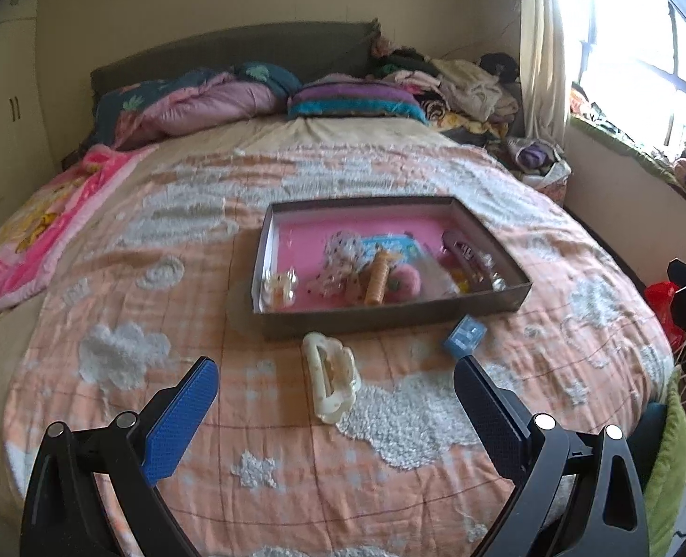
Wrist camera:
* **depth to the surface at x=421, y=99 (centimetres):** 141
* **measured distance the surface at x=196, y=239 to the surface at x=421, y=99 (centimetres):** 157
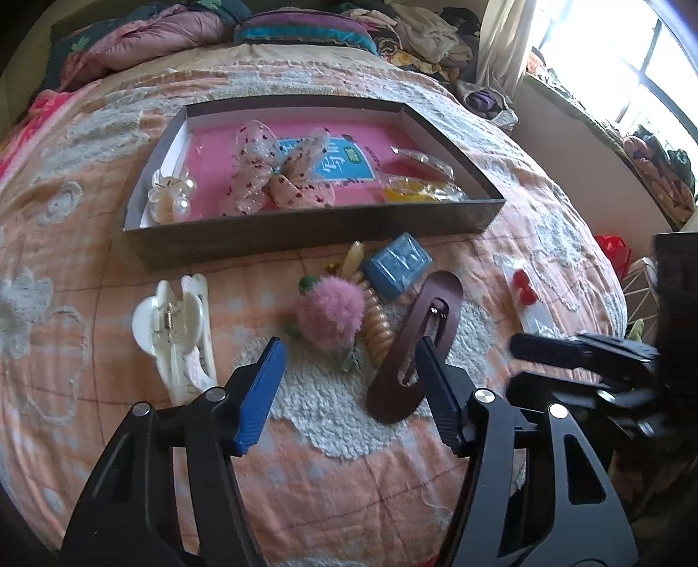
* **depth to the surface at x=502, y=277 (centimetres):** 22
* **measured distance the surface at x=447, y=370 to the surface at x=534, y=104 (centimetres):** 192
